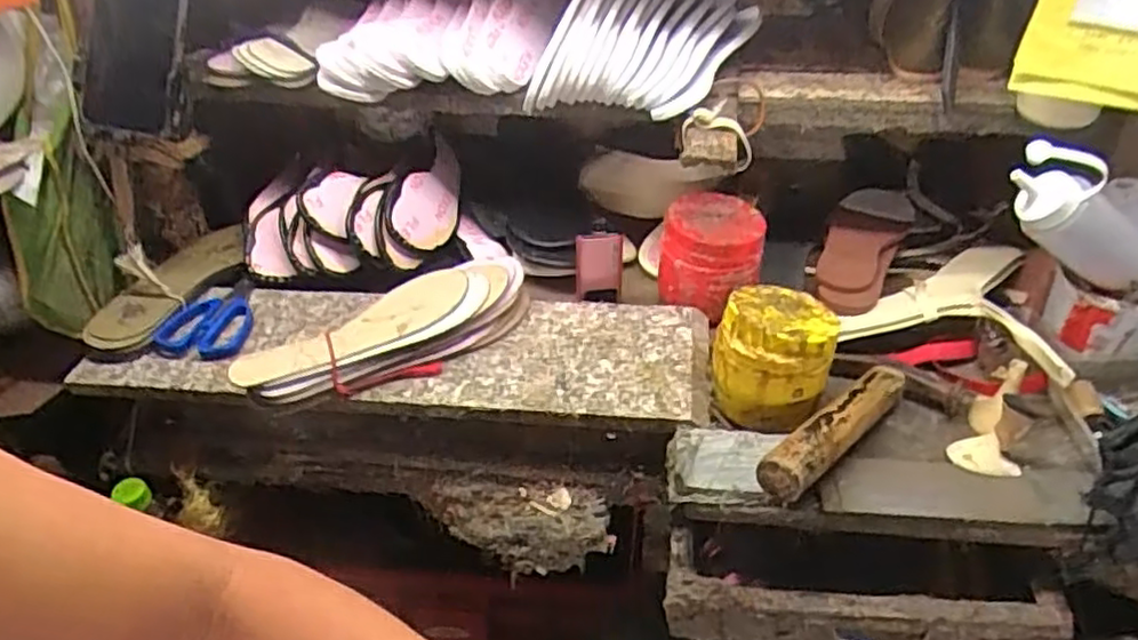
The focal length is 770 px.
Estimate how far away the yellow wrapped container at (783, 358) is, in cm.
66.0
